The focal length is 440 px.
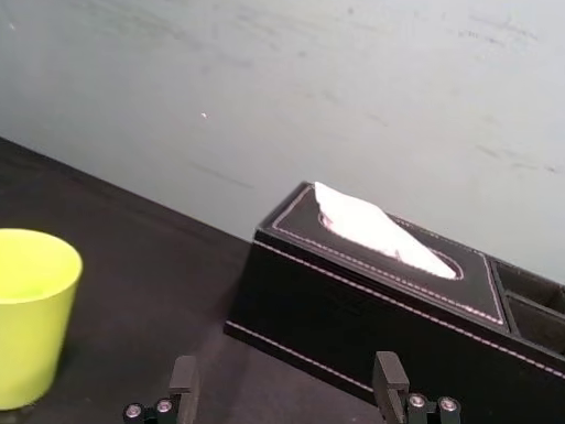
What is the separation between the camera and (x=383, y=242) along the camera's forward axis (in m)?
0.317

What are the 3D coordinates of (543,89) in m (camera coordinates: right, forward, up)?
(0.332, 0.577, 0.155)

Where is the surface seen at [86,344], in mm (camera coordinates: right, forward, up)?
(-130, 276, -88)

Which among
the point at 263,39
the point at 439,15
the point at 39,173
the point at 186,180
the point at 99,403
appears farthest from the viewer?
the point at 186,180

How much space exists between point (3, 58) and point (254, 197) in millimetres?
543

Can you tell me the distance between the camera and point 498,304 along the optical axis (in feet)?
0.964

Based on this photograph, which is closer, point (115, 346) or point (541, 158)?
point (115, 346)

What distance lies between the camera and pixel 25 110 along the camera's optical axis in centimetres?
81.2

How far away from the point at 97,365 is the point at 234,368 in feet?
0.299

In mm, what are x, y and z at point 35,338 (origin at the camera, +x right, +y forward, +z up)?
(-119, 200, -61)

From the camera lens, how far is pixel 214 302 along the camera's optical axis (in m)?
0.357

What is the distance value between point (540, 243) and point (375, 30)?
0.383m

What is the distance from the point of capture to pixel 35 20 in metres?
0.748

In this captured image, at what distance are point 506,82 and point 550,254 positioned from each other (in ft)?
0.836

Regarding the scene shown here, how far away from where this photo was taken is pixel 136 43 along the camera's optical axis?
2.327 ft

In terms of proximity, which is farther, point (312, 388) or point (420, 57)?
point (420, 57)

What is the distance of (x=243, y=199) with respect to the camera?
74.1 centimetres

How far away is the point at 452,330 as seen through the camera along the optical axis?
0.883 feet

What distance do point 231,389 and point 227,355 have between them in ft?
0.102

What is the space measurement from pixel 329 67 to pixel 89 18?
41.3 cm

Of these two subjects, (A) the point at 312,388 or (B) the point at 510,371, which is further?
(A) the point at 312,388

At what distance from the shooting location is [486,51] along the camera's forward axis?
0.580 metres

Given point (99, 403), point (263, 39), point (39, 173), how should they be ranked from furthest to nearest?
point (263, 39)
point (39, 173)
point (99, 403)
